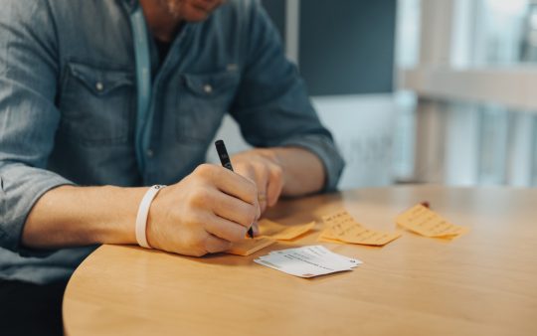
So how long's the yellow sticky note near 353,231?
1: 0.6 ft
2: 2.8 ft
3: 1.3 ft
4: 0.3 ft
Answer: 4
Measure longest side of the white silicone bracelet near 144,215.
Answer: 0.2 ft
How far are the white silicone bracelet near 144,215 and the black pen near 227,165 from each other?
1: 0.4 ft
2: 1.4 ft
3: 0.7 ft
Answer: 1
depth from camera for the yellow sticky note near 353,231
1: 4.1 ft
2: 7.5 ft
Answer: 1
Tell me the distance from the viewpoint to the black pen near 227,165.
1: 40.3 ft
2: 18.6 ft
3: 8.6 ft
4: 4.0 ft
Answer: 4
